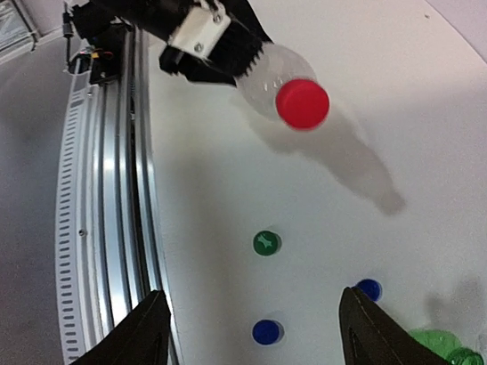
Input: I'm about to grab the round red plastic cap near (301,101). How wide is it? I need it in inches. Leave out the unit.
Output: 1.2
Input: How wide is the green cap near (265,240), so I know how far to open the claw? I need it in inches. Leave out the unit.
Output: 1.3
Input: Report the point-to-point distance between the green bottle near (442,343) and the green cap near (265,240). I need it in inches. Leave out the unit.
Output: 8.8
